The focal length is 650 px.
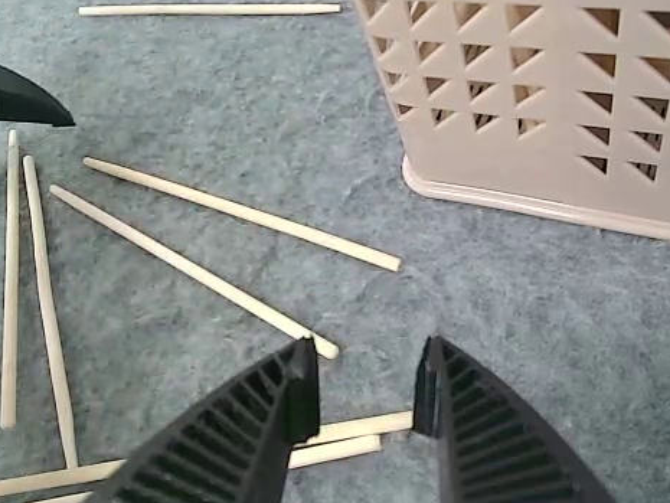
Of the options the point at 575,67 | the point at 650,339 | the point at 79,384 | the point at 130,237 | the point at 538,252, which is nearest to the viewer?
the point at 575,67

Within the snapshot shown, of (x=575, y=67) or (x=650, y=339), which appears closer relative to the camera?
(x=575, y=67)

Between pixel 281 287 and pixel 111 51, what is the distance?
0.766 ft

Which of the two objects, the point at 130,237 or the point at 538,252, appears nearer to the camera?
the point at 538,252

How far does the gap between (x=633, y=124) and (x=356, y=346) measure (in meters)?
0.125

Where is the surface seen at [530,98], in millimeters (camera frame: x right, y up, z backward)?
(63, 49, -206)

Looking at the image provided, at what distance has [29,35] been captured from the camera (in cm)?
46.1

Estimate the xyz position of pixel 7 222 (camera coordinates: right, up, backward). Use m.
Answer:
(-0.172, 0.015, -0.352)

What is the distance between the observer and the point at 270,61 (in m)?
0.365

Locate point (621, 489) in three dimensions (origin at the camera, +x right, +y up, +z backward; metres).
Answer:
(0.088, -0.073, -0.199)

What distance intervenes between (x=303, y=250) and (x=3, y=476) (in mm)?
148

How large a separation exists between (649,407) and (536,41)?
12.2cm

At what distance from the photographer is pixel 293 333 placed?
0.853ft

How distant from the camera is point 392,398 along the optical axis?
0.771ft

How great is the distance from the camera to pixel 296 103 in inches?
13.34

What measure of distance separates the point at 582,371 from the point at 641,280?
0.136ft

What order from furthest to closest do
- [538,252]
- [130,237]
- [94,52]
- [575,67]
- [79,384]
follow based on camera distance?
[94,52], [130,237], [79,384], [538,252], [575,67]

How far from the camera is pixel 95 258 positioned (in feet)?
1.043

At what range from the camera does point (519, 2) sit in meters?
0.176

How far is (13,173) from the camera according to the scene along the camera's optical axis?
375 millimetres

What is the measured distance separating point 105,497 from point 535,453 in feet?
0.203

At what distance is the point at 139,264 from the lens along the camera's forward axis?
0.308 meters
